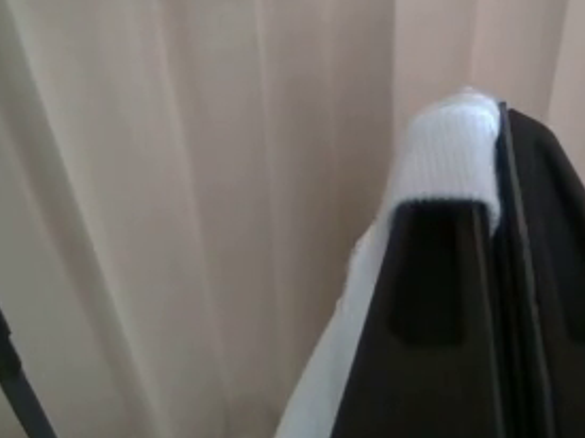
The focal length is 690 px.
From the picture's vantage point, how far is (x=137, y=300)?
1085 millimetres

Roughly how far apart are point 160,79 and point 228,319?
17.97 inches

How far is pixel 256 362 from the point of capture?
1243mm

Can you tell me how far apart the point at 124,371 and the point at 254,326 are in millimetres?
213

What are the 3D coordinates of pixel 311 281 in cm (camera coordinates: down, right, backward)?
(9.4, 3.2, -106.7)

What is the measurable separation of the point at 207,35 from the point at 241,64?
0.049 m

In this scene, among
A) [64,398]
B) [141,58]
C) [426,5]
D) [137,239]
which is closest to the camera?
[426,5]

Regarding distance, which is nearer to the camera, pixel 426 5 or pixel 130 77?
pixel 426 5

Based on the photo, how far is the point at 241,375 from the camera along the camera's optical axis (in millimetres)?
1302

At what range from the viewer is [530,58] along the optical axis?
75.1 cm

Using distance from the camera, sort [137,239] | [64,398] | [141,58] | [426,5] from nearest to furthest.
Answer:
[426,5], [141,58], [137,239], [64,398]

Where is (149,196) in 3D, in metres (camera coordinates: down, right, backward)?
(-0.032, -0.186, -0.990)

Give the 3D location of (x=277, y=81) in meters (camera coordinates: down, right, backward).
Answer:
(-0.158, -0.016, -0.811)

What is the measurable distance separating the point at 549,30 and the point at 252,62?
33.7cm

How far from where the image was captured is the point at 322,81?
0.816 meters

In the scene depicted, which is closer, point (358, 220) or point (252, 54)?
point (252, 54)

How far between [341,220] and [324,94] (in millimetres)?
212

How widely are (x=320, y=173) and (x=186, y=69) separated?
212mm

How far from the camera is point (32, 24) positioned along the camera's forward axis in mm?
762

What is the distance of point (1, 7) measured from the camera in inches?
29.42

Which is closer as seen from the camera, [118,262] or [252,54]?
[252,54]

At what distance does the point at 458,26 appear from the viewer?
0.732 m

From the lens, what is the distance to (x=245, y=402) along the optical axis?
4.471 feet
